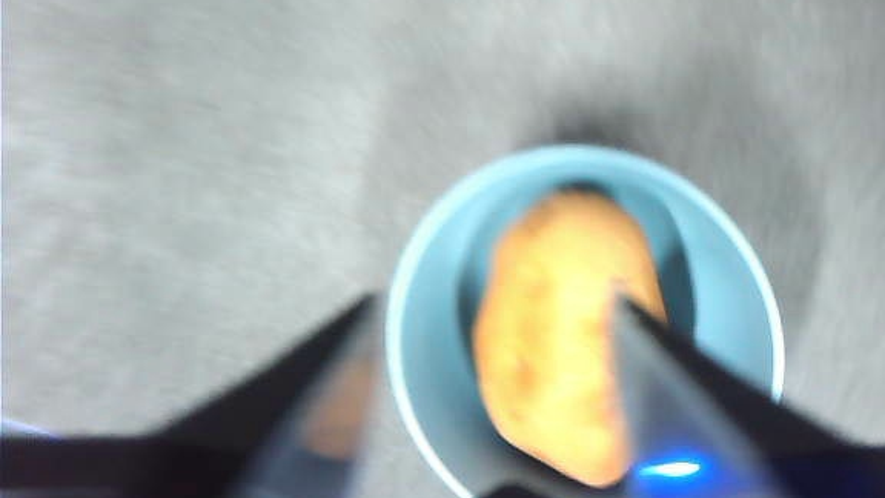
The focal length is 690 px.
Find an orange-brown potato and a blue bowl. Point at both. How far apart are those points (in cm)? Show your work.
Orange-brown potato: at (575, 252), depth ≈ 21.2 cm
Blue bowl: at (718, 297), depth ≈ 22.7 cm
Difference in the image plane ≈ 5.1 cm
Depth difference = 22.7 − 21.2 = 1.5 cm
Straight-line distance = √(difference in the image plane² + depth difference²) = √(5.1² + 1.5²) = 5.3 cm
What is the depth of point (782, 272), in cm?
25.4
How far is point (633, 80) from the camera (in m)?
0.264
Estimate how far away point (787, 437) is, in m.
0.082
